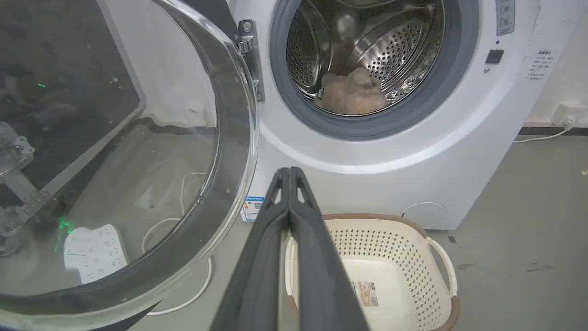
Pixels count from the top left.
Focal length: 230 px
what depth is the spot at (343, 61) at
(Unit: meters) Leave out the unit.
0.735

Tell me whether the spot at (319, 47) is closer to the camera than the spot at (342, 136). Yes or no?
no

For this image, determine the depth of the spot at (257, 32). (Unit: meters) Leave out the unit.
0.375

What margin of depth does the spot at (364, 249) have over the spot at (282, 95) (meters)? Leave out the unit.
0.140

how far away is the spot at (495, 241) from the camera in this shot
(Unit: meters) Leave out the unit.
0.608

